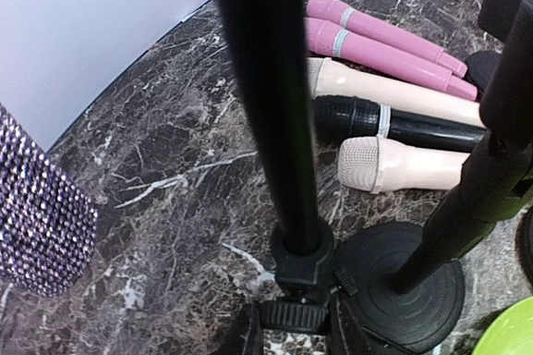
Prompt: Work out how far the pink microphone located at (329, 40) is from the camera's viewpoint.
A) 36.3 cm
B) 60.8 cm
Response: A

Prompt: gripper axis vs the pink microphone located at (329, 40): inside 3.8 cm?
A) No
B) Yes
Response: A

